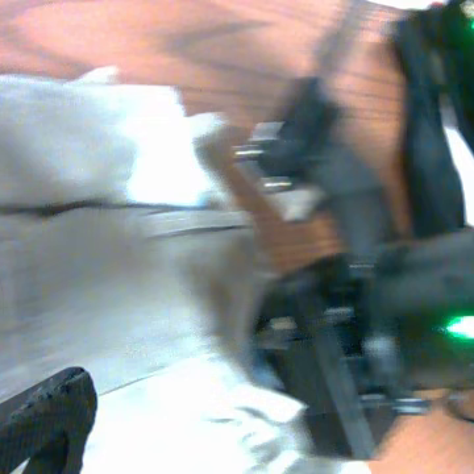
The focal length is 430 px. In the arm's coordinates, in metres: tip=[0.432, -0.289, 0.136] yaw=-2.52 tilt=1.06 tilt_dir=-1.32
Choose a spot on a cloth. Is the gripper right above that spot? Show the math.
Cloth: pixel (33, 285)
Going straight down, the gripper lands at: (131, 426)
Gap right in the picture ≈ -0.057 m
Gap up in the picture ≈ 0.059 m
Picture right, in the arm's axes = (cos(yaw), sin(yaw)) = (cos(-2.52), sin(-2.52)) = (-0.813, -0.582)
Picture up, in the arm's axes = (-sin(yaw), cos(yaw)) = (0.582, -0.813)
Move = gap right × picture right + gap up × picture up = -0.057 × (-0.813, -0.582) + 0.059 × (0.582, -0.813) = (0.081, -0.015) m
Target = tip + move = (0.432, -0.289) + (0.081, -0.015) = (0.513, -0.304) m
Length of the move = √(0.081² + (-0.015)²) = 0.082 m
Lined up (within 0.02 m)? 0.082 ≥ 0.02, so no
